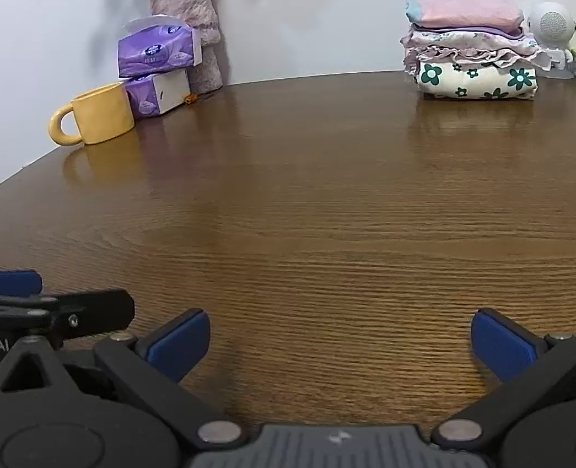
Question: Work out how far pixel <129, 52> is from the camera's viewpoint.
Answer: Looks like 602 mm.

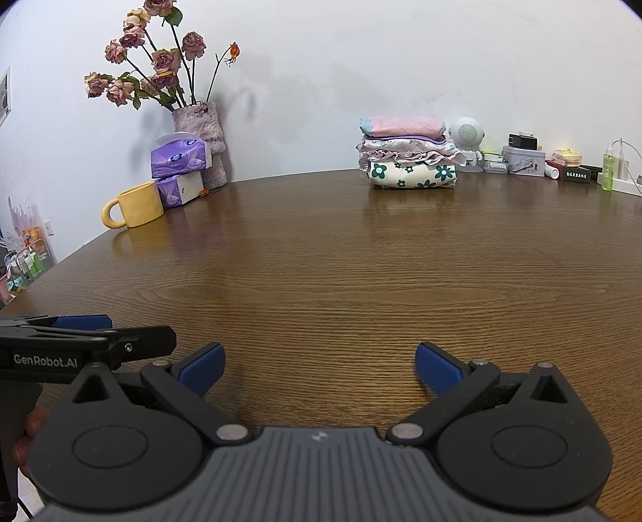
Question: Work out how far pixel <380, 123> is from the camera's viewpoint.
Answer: Looks like 466 mm.

